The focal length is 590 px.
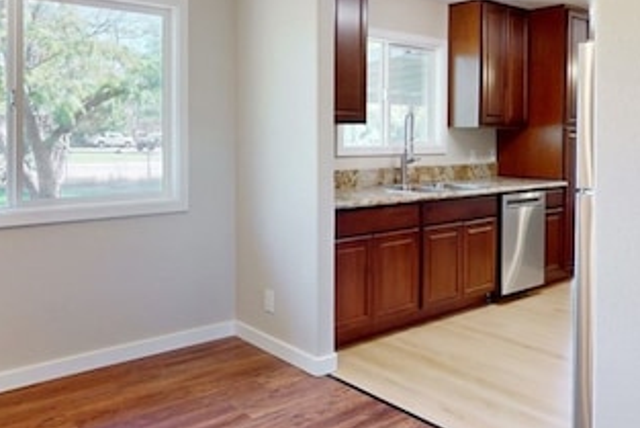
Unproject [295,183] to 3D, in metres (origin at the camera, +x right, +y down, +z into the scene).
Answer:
(-0.15, -0.19, 3.34)

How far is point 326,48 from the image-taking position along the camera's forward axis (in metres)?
3.13

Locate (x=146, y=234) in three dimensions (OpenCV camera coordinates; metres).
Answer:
(-1.02, 0.11, 3.39)

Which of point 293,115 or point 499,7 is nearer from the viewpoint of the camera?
point 293,115

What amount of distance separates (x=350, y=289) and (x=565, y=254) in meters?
2.76

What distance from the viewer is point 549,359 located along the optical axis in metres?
3.70

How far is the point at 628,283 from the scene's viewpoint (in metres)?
2.13

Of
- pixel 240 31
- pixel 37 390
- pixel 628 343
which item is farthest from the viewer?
pixel 240 31

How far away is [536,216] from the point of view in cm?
505

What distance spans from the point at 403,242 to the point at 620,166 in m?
1.99

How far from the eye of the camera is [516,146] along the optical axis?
5.75 meters

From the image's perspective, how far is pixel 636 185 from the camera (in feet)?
6.79

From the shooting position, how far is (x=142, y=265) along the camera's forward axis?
3.40m

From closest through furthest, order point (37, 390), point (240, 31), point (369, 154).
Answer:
point (37, 390) → point (240, 31) → point (369, 154)

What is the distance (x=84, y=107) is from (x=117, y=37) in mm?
453

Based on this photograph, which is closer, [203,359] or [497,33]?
[203,359]

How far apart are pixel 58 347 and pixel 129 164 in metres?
1.05

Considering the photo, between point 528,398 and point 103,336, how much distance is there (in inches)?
87.9

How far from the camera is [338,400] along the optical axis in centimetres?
307

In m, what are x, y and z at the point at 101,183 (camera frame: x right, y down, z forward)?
(-1.26, -0.18, 3.26)

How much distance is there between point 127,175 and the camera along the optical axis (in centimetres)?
336

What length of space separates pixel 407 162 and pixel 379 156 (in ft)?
0.87

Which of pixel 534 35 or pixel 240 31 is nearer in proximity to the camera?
pixel 240 31
